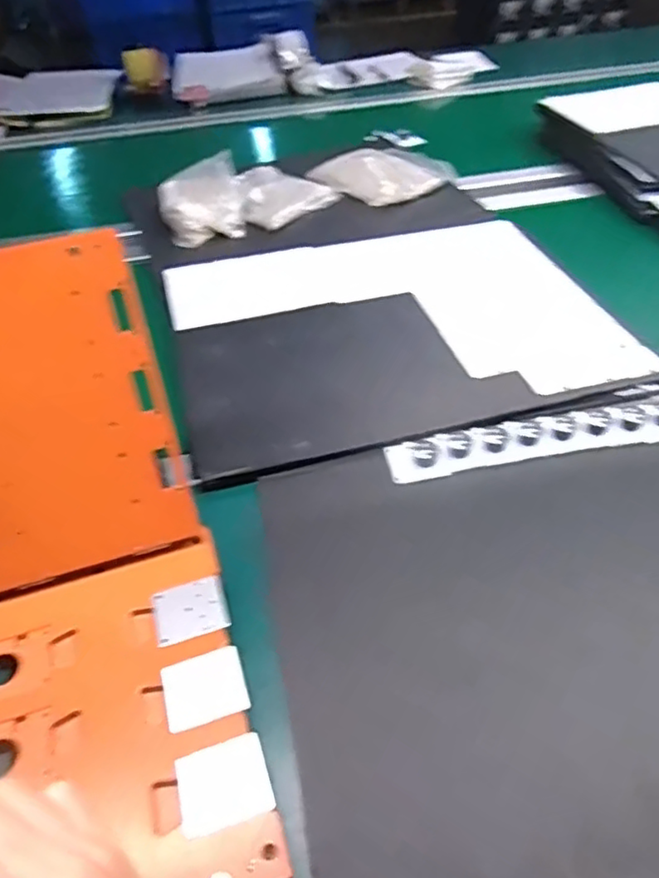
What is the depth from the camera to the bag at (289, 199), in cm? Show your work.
Opposite edges: (241, 173), (330, 206)
Physical size across the view: about 14.6 cm
Size in the image = sqrt((330 - 241)^2 + (206 - 173)^2) = 95 px
Focal length: about 620 px
Distance = focal length * physical size / size in the image = 620 * 14.6 / 95 = 95.3 cm
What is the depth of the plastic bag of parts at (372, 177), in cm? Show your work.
Opposite edges: (306, 176), (457, 176)
Physical size across the view: about 24.1 cm
Size in the image = 457 - 306 = 151 px
Distance = focal length * physical size / size in the image = 620 * 24.1 / 151 = 99.0 cm
